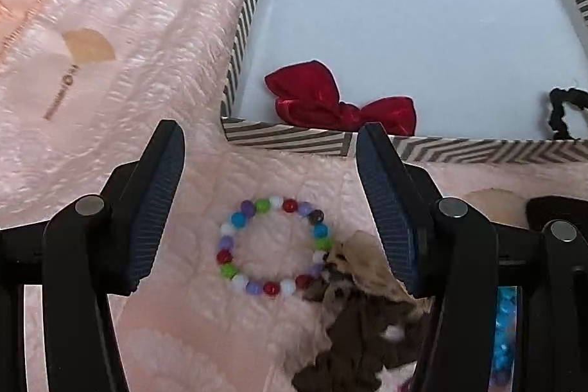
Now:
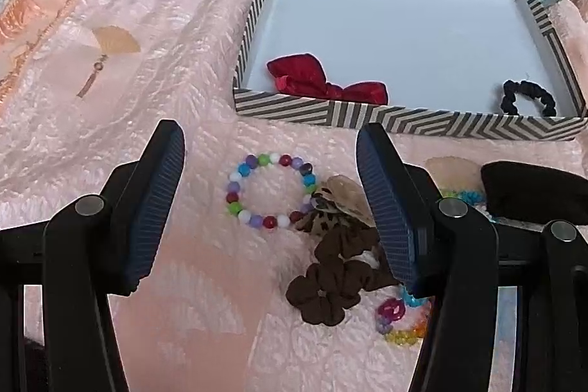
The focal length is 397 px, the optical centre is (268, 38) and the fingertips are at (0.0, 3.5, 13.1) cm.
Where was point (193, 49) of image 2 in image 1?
[175, 59]
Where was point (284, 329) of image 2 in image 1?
out of view
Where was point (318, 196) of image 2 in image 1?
[330, 266]
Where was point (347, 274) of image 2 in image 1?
[366, 355]
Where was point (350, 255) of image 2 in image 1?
[371, 333]
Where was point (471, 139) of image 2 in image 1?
[513, 165]
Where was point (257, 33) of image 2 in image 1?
[253, 35]
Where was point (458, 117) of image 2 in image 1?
[504, 146]
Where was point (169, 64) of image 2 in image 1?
[147, 78]
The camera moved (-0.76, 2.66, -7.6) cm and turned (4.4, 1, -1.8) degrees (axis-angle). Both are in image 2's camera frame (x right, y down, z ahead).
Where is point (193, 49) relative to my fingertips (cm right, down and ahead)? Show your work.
In image 1: (175, 59)
Lens distortion: small
With the camera's turn undone = (175, 59) rotated by (-4.4, -1, 1.8) degrees = (166, 87)
Parallax in y = 87 - 49 = 38 px
Pixels from centre = 87 - 38 = 49 px
Depth = (focal length * move down - pixels from centre * move ahead) / parallax = (397 * 2.66 - 49 * (-7.6)) / 38 = (1056.02 - (-372.4)) / 38 = 1428.42 / 38 = 37.6 cm
Right of the camera = (x - centre x) * depth / focal length = (193 - 268) * 37.6 / 397 = -7.1 cm
Down from the camera = (y - centre y) * depth / focal length = (49 - 38) * 37.6 / 397 = 1.0 cm
From the fingertips = (right, down, depth) - fingertips = (-7.1, 1.0, 37.6) - (0.0, 3.5, 13.1) = (-7.1, -2.5, 24.5) cm
Between the fingers? no
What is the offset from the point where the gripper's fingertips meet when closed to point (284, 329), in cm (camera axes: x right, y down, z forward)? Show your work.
In image 1: out of view, so can't triangulate
Estimated depth ~ 20.1 cm
Right of the camera ~ 1.0 cm
Down from the camera ~ 18.4 cm
From the fingertips = (right, down, depth) - fingertips = (1.0, 18.4, 20.1) - (0.0, 3.5, 13.1) = (1.0, 14.9, 7.0) cm
Between the fingers? no
